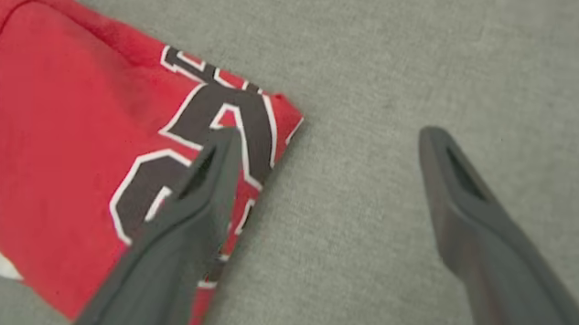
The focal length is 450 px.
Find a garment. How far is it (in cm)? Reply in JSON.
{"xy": [38, 124], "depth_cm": 21.2}
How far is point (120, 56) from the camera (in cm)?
23.3
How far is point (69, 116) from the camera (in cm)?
20.9
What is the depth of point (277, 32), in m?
0.248
